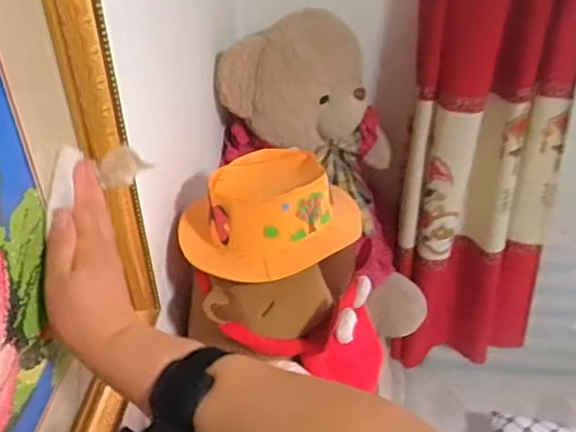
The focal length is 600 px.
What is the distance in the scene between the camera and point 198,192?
2.448 ft

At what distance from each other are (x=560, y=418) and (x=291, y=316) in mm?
797

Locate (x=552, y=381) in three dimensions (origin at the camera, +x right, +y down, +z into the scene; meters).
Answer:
(0.560, 0.351, 1.290)

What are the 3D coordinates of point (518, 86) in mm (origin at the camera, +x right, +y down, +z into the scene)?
(345, -193, 909)

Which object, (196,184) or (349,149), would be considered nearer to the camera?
(196,184)

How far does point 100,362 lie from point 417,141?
708mm

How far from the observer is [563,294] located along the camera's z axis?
135.8cm

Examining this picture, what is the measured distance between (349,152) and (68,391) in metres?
0.620

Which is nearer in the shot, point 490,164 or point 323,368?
point 323,368

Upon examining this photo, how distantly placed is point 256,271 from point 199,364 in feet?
0.895

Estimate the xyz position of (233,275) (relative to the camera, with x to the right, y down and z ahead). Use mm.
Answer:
(-61, 67, 672)

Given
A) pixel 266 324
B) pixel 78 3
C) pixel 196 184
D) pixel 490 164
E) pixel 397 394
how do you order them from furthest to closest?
pixel 397 394, pixel 490 164, pixel 196 184, pixel 266 324, pixel 78 3

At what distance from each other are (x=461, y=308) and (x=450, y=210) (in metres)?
0.244

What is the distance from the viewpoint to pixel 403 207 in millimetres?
1065

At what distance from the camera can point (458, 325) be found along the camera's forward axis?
1194mm

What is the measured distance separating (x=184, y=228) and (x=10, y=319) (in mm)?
339

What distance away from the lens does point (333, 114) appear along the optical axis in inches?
35.83

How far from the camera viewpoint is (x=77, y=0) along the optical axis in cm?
43.5

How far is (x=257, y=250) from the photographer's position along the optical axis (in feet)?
2.193

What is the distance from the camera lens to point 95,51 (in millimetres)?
463

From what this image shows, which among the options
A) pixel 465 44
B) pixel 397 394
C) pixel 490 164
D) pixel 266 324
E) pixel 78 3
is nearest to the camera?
pixel 78 3

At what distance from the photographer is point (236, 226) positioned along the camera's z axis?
676 mm
